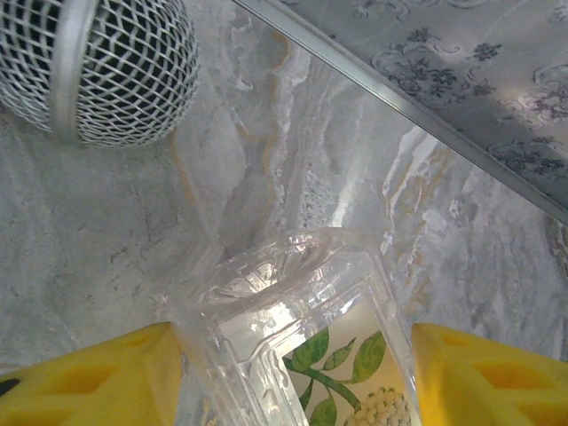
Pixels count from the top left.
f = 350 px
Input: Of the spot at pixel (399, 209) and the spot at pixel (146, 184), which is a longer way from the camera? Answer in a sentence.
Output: The spot at pixel (399, 209) sits farther back.
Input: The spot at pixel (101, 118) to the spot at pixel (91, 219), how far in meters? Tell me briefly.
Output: Around 0.045 m.
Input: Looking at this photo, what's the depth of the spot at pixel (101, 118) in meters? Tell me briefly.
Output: Estimated at 0.080 m.
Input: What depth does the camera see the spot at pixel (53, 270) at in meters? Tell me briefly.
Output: Approximately 0.108 m.
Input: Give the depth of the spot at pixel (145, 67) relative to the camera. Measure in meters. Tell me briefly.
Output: Somewhere near 0.079 m.
